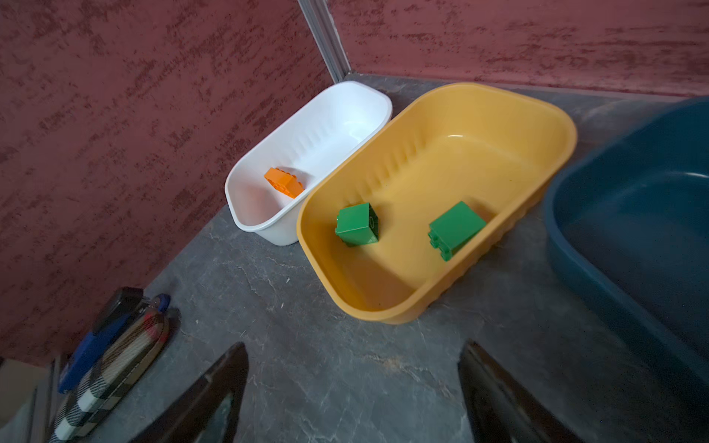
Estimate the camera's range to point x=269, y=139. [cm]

39.0cm

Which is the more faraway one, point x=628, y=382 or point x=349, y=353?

point x=349, y=353

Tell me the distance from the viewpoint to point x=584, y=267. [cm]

15.2cm

